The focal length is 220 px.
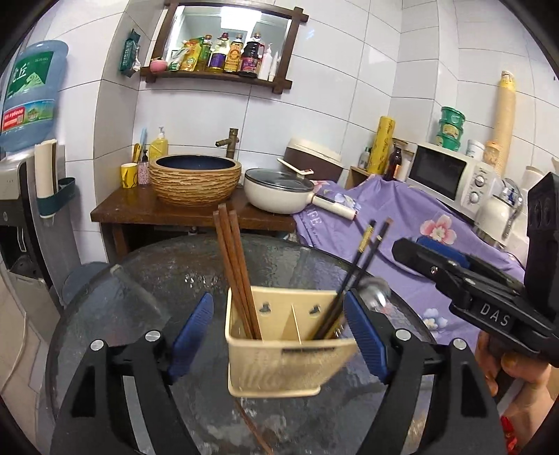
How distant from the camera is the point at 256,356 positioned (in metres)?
0.169

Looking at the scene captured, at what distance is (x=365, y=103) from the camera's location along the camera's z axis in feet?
3.505

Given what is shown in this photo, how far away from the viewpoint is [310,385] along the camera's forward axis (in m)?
0.231

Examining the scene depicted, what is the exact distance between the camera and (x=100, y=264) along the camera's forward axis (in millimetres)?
682

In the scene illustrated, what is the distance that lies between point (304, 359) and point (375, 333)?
5.06 inches

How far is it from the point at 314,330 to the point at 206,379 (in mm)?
172

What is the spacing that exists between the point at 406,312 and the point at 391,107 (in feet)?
4.225

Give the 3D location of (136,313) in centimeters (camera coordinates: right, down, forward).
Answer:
(-25.8, 13.9, 30.5)

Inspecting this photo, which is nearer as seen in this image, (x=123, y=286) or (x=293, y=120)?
(x=123, y=286)

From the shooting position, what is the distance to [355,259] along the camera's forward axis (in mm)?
234

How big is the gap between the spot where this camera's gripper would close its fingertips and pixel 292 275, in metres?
0.389

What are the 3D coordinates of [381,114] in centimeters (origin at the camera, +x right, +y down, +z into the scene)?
(66.9, -79.3, 112.4)

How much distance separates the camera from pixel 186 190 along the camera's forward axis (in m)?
0.668

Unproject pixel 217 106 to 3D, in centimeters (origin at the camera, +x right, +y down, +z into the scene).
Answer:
(-31.3, -64.5, 90.5)

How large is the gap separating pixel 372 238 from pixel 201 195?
2.137 ft

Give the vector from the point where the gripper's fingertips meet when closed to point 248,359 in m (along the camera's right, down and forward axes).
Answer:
(-0.028, 0.079, 0.041)

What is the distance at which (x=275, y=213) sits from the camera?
82.2 centimetres

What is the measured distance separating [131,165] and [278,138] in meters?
0.771

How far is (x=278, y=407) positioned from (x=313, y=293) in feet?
0.578

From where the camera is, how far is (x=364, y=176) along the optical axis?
1.183 m

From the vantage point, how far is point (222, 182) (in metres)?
0.727

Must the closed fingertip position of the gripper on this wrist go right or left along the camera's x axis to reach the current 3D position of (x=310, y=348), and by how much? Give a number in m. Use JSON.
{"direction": "right", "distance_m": 0.027}

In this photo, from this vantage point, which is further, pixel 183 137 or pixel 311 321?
pixel 183 137

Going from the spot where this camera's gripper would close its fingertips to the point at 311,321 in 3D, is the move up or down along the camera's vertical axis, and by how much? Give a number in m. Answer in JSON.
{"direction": "down", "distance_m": 0.070}

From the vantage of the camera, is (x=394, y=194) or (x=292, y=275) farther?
(x=394, y=194)

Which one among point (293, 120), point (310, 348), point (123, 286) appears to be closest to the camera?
point (310, 348)

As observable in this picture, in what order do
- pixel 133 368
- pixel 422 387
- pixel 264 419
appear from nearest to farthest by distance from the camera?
pixel 133 368 < pixel 264 419 < pixel 422 387
